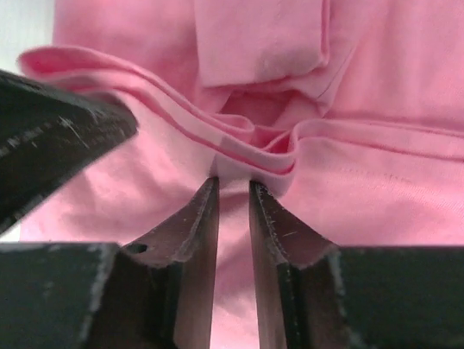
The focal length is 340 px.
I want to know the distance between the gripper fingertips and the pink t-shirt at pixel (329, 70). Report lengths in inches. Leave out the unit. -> 2.5
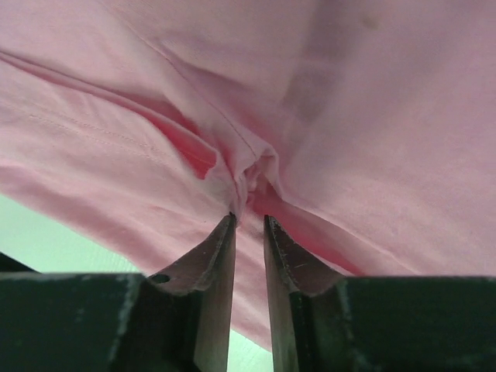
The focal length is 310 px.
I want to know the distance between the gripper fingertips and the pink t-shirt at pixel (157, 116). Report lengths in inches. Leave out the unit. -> 2.6
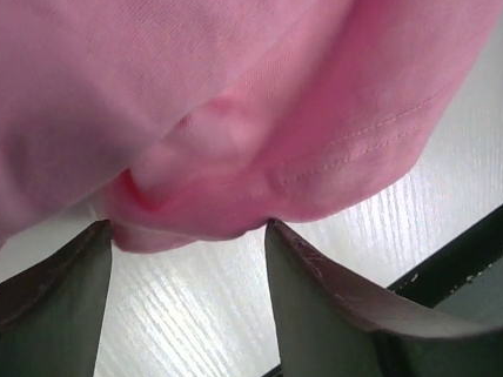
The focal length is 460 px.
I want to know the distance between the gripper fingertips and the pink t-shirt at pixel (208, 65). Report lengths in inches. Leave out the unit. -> 2.3
